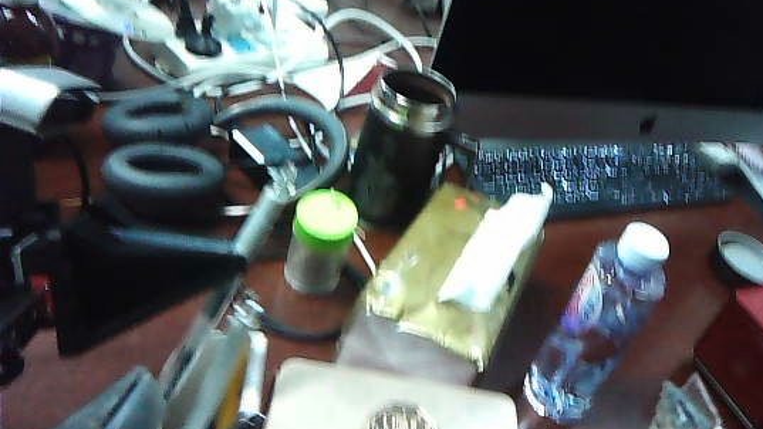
<question>In the camera image, which way does the gripper travel when it goes straight from the bottle at pixel (598, 321) over to the jar at pixel (318, 242): right or left?</question>
<answer>left</answer>
<question>Suppose the bottle at pixel (598, 321) and the tissue pack at pixel (448, 280) trade spots. Would the bottle at pixel (598, 321) then be the one farther left in the image?</question>
<answer>yes</answer>
<question>When the jar at pixel (318, 242) and the tissue pack at pixel (448, 280) are slid together sideways, which edge of the tissue pack at pixel (448, 280) makes contact, left or right?</question>
<answer>left</answer>
